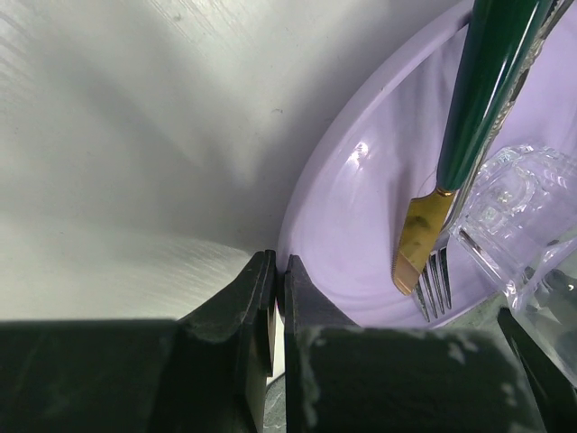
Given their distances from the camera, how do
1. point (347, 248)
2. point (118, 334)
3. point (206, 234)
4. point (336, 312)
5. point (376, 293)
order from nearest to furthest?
point (118, 334) < point (336, 312) < point (206, 234) < point (347, 248) < point (376, 293)

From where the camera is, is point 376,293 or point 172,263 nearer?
point 172,263

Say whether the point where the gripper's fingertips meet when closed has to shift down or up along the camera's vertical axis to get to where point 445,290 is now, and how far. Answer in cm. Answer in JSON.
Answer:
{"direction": "down", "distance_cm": 2.8}

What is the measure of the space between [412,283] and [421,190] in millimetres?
60

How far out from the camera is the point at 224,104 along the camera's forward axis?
0.340ft

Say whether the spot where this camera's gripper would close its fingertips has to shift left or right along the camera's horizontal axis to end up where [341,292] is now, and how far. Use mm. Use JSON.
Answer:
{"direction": "right", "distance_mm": 34}

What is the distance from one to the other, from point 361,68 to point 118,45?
7.0 centimetres

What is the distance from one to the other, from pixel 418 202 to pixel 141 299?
124mm

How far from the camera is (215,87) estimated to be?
0.326 feet

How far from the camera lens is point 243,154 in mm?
117

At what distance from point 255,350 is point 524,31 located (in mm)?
100

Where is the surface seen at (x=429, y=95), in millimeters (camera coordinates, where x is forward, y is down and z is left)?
(130, -47, -54)

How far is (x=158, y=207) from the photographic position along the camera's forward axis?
0.118 meters

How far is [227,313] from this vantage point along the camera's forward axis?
83 millimetres

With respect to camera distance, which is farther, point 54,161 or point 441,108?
point 441,108

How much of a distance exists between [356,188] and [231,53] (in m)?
0.075

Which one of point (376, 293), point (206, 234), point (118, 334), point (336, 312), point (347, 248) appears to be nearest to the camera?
point (118, 334)

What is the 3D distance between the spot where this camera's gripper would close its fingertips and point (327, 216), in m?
0.029

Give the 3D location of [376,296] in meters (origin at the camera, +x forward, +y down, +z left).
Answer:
(0.208, 0.044, -0.054)

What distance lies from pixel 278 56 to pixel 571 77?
0.138m

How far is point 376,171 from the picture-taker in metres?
0.146

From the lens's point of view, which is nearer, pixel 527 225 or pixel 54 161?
pixel 54 161

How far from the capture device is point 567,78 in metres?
0.151

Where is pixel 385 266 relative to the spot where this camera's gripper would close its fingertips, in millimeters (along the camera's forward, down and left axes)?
(46, 9, -60)

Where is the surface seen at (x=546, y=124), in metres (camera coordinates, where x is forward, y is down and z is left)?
(0.166, -0.047, -0.126)

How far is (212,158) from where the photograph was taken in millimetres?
114

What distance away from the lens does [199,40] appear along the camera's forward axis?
3.56 inches
